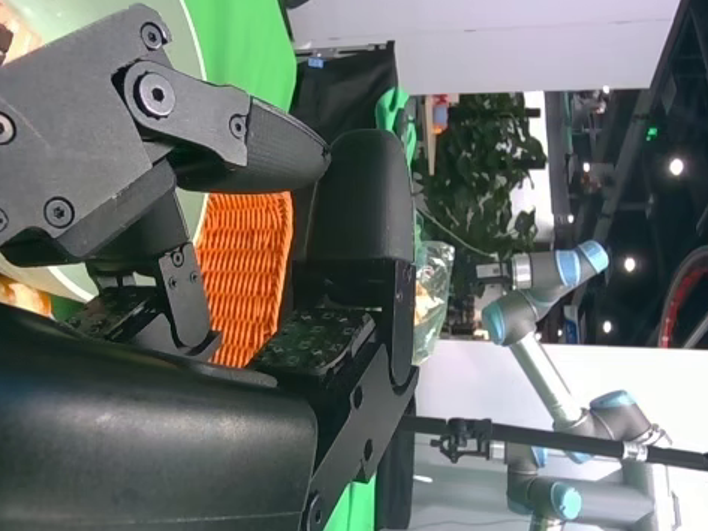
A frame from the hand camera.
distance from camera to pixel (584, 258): 4.3 feet
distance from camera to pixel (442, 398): 6.9 feet
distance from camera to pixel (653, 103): 16.2 feet
